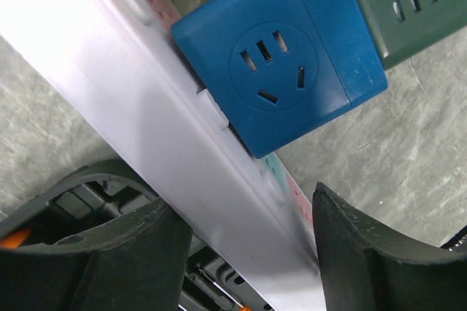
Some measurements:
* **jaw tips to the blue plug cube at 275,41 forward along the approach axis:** 0.4 in
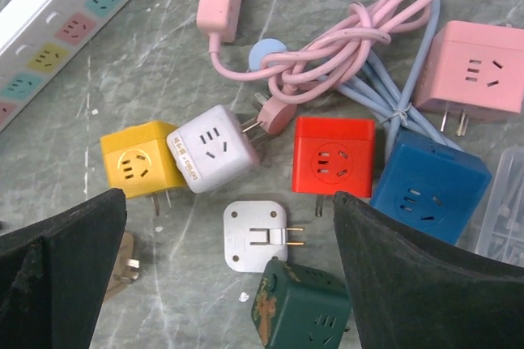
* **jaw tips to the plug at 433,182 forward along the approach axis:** 2.0 in
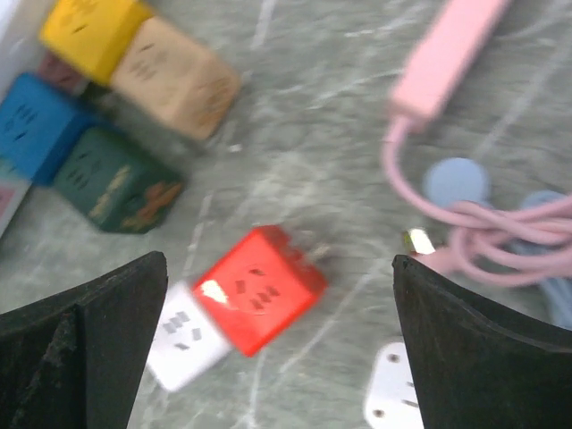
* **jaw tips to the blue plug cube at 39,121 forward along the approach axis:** 5.2 in
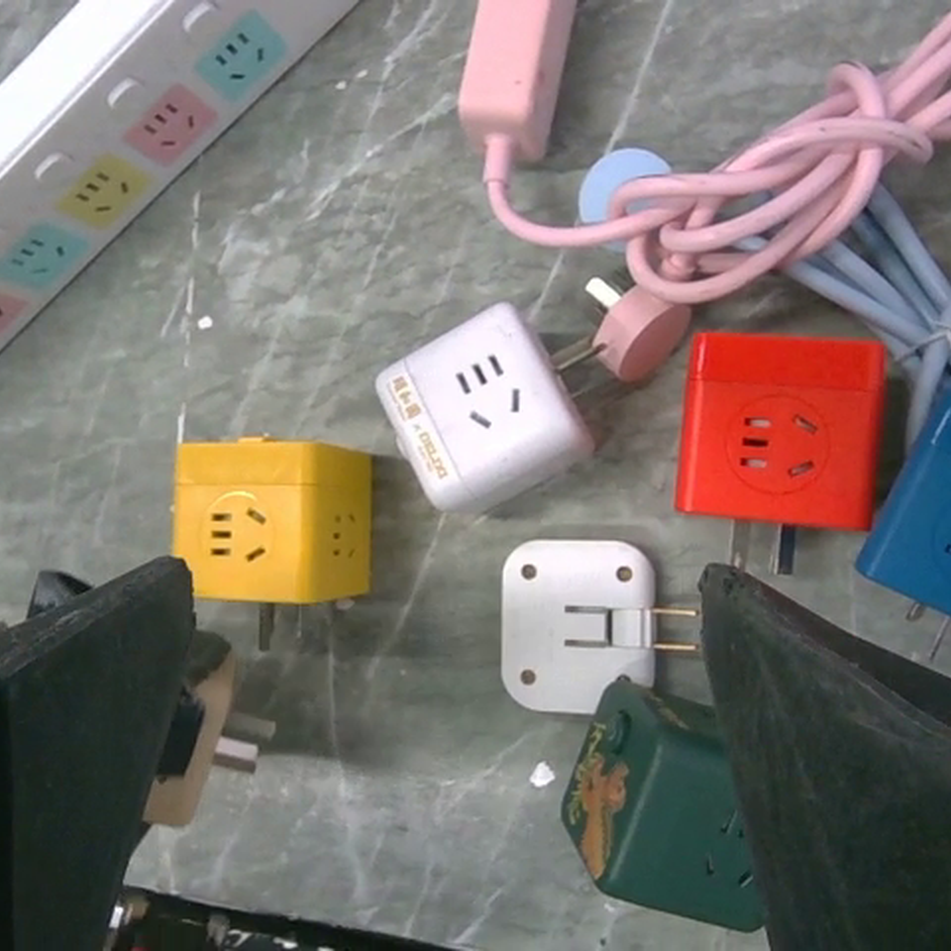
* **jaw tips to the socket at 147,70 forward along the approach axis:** 9.9 in
